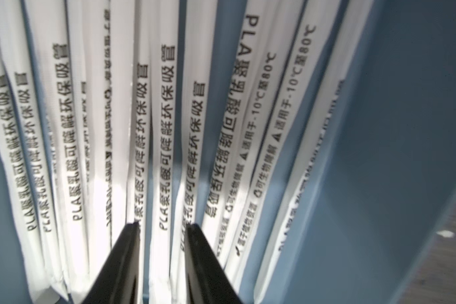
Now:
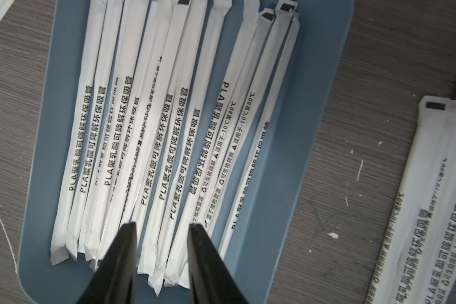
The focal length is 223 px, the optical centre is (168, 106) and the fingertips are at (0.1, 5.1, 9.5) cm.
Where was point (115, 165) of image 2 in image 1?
[82, 192]
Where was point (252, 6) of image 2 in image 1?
out of view
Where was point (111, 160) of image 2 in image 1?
[72, 186]
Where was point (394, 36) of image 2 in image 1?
out of view
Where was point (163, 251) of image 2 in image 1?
[180, 288]
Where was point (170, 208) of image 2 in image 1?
[180, 238]
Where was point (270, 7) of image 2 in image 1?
out of view
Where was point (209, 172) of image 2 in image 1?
[236, 183]
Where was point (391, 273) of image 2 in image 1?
out of view
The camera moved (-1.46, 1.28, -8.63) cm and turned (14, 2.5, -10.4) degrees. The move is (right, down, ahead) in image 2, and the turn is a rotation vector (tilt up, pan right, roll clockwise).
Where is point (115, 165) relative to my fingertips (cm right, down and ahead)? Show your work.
Match in image 1: (82, 192)
Lens distortion: small
Without the rotation = (82, 192) rotated by (-14, -2.5, 10.4) degrees = (37, 243)
Disparity in x = 37 - 115 = -78 px
Pixels from centre = 37 - 168 = -131 px
Depth = (focal length · move right - pixels from centre · move ahead) / disparity = (223 · (-1.46) - (-131) · (-8.63)) / (-78) = (-325.58 - 1130.53) / (-78) = -1456.11 / (-78) = 18.7 cm
Right of the camera ≈ -4.4 cm
Down from the camera ≈ 4.6 cm
Offset = (right, down, depth) - fingertips = (-4.4, 4.6, 18.7) - (0.1, 5.1, 9.5) = (-4.5, -0.5, 9.2) cm
Between the fingers? no
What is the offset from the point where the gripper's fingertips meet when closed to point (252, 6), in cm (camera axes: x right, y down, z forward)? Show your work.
Match in image 1: out of view, so can't triangulate
Depth ≈ 16.5 cm
Right of the camera ≈ 6.2 cm
Down from the camera ≈ -6.9 cm
Offset = (right, down, depth) - fingertips = (6.2, -6.9, 16.5) - (0.1, 5.1, 9.5) = (6.1, -12.0, 7.0) cm
Between the fingers? no
